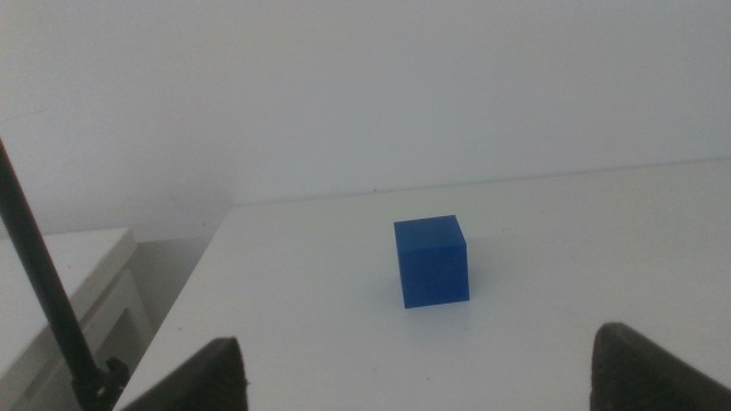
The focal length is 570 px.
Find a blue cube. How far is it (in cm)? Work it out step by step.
Pixel: (431, 261)
Edges: (427, 217), (438, 304)
Apparent size = sqrt((438 - 427)^2 + (304 - 217)^2) = 88 px
True size: about 6.8 cm
Depth = focal length * true size / apparent size = 570 * 6.8 / 88 = 44.0 cm
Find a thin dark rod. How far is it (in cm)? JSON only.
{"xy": [46, 283], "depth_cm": 40.8}
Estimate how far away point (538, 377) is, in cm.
36.5
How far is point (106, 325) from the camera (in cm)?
56.4
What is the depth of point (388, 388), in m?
0.37
